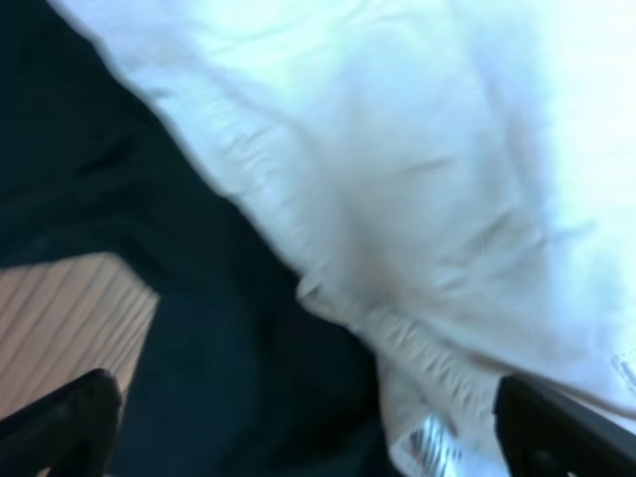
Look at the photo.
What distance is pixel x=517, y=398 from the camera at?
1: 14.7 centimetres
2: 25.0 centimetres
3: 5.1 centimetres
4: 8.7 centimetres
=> 4
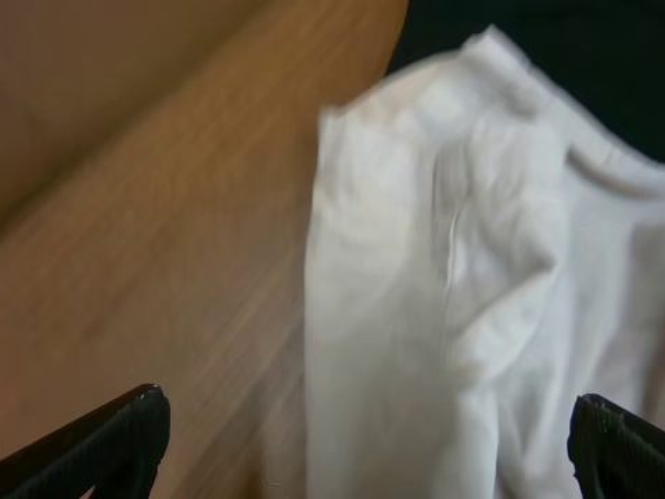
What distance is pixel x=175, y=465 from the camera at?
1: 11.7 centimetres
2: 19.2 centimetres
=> 2
